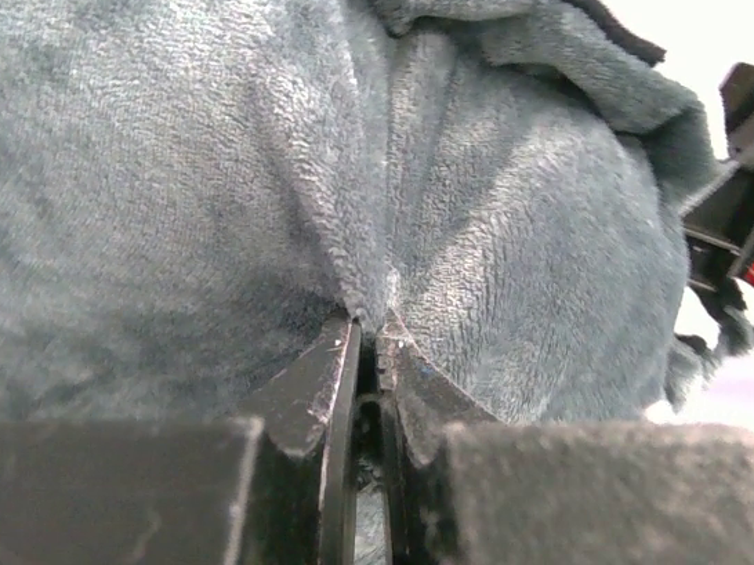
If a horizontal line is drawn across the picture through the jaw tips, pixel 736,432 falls below it.
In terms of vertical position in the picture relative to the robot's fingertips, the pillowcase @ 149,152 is further up.
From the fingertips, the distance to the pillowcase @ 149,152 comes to 6 cm.
